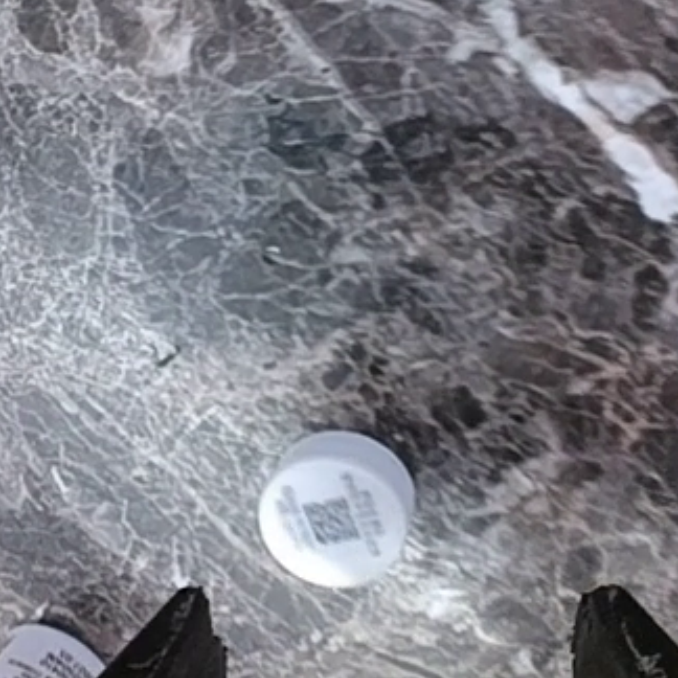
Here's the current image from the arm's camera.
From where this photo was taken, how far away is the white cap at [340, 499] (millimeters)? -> 112
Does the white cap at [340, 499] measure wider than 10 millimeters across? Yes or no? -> yes
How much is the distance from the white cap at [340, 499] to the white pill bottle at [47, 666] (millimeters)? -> 83
